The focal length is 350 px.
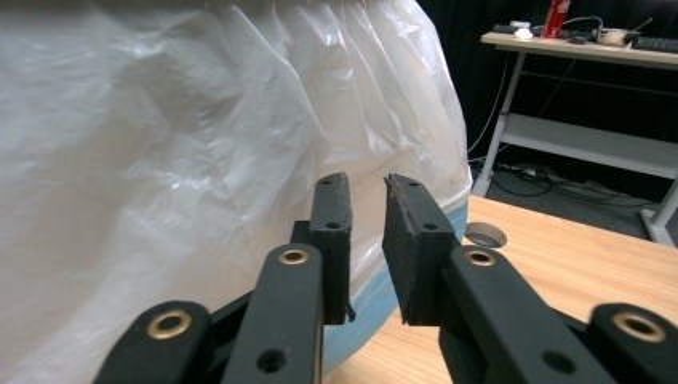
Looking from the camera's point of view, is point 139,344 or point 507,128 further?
point 507,128

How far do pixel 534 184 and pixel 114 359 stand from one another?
2.07 m

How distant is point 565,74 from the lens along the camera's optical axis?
1.55 m

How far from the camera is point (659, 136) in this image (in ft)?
4.76

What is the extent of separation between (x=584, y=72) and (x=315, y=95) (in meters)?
1.81

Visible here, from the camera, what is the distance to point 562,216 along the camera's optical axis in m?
1.58

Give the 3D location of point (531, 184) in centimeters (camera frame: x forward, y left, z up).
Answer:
(181.4, -101.9, 4.4)

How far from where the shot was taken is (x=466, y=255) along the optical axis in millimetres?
73

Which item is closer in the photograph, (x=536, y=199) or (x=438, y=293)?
(x=438, y=293)

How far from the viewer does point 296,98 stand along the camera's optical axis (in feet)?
0.41

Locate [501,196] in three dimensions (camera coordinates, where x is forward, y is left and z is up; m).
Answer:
(1.708, -0.808, -0.014)

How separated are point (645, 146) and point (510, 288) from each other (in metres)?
1.88

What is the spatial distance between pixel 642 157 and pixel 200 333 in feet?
6.33

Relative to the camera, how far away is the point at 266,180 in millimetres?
121

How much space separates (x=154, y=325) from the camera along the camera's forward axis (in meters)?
0.06

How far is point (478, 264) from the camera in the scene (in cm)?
7.1

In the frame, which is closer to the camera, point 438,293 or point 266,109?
point 438,293

